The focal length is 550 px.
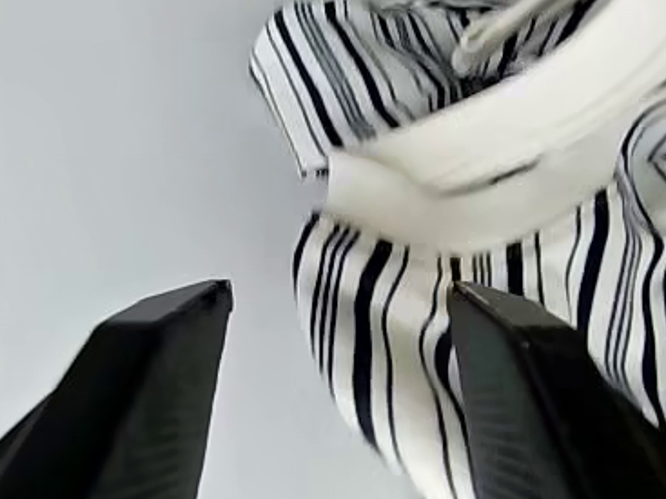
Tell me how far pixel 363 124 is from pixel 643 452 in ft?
0.42

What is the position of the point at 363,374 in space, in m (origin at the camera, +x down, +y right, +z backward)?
(0.027, 0.007, -0.116)

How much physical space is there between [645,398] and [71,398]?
0.428 feet

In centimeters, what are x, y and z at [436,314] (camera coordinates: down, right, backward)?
(1.5, 2.4, -12.4)

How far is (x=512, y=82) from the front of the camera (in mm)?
132

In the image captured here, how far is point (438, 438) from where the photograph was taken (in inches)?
4.39

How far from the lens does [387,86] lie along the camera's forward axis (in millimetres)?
172

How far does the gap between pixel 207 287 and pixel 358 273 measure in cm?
3.7

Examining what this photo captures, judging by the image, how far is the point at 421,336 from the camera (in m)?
0.12

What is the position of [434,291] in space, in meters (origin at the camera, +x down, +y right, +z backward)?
(0.010, 0.024, -0.126)

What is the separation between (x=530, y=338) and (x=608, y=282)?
0.08 meters

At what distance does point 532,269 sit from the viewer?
13.5 centimetres

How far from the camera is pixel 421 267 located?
0.13 meters

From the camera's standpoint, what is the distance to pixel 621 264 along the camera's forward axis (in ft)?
0.45

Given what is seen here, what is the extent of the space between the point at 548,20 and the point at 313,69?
0.241 ft

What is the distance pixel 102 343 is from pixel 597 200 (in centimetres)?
12.3

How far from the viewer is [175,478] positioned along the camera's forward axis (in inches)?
2.88

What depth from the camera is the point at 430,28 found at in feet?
0.67
